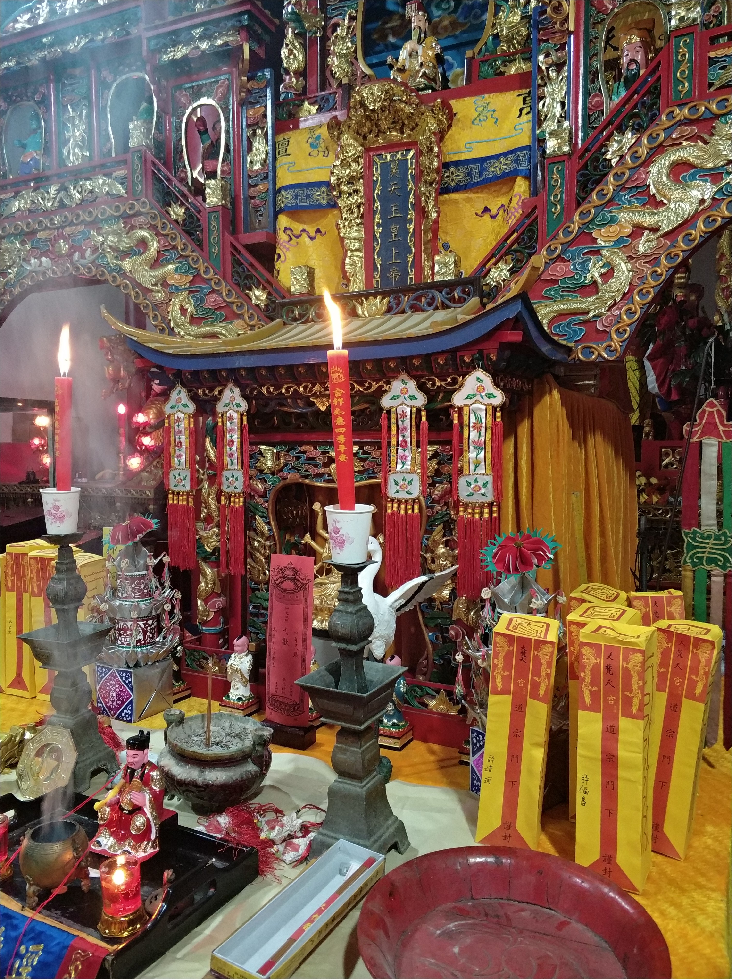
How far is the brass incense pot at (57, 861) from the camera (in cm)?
103.8
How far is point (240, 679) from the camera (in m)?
1.707
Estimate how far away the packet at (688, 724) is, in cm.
117.4
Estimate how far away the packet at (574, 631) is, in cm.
124.9
